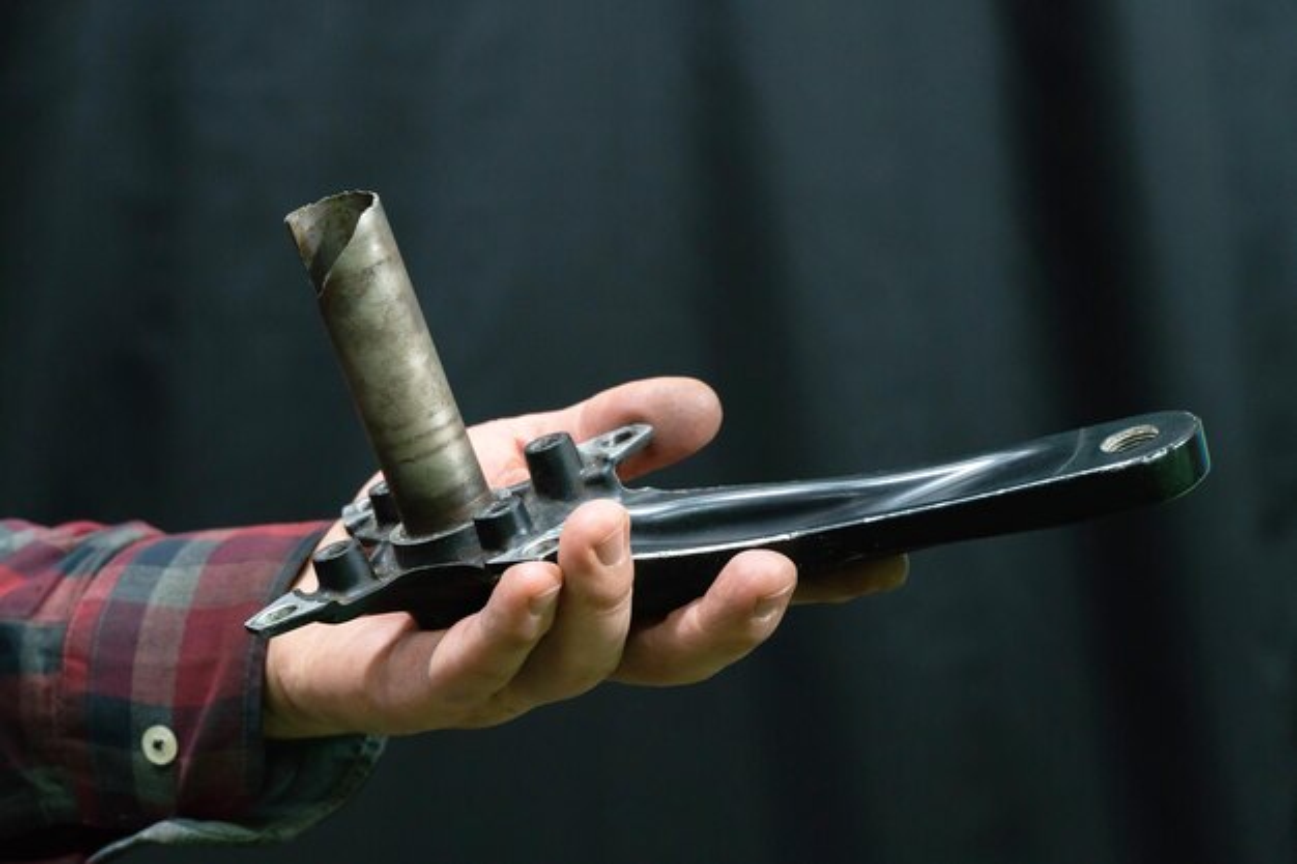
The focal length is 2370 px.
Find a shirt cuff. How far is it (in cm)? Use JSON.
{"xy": [191, 697], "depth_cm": 61.9}
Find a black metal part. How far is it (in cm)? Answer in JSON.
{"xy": [755, 521], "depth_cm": 53.0}
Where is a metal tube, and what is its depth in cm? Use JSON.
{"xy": [388, 363], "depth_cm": 53.1}
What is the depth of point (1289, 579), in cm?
72.7
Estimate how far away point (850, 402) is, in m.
0.755
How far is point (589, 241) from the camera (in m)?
0.775
